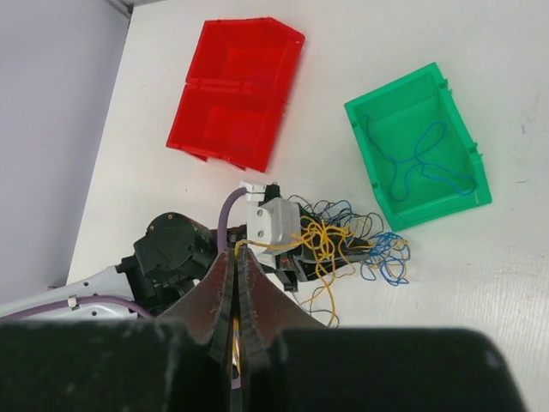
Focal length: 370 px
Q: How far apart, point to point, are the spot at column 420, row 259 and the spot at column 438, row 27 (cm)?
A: 34.4 cm
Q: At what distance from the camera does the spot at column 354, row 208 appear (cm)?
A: 57.1 cm
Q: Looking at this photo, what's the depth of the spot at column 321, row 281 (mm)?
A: 569 mm
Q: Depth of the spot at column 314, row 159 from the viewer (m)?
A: 0.611 m
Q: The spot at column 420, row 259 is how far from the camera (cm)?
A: 52.2 cm
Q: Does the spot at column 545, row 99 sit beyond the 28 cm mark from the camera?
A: yep
